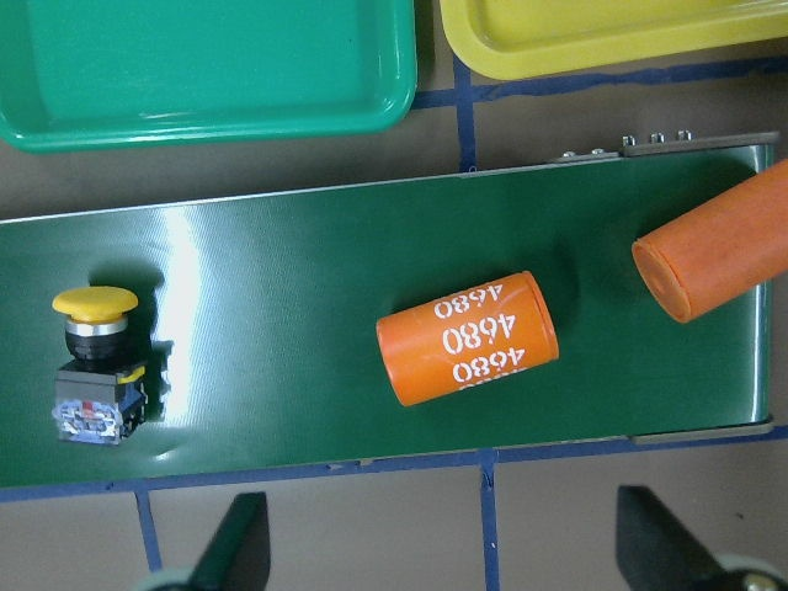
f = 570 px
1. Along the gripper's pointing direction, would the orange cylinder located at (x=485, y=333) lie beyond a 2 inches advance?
yes
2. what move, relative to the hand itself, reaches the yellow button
6.5 inches left, 1.5 inches up and 5.1 inches forward to reach the yellow button.
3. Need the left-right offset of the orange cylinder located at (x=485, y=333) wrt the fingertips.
Probably 1.1 inches right.
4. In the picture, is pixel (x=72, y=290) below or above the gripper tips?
Pixel (x=72, y=290) appears above the gripper tips in the picture.
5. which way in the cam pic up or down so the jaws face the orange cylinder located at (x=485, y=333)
Up, in its own frame.
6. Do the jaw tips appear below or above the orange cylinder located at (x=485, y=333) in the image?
In the image, the jaw tips are below the orange cylinder located at (x=485, y=333).
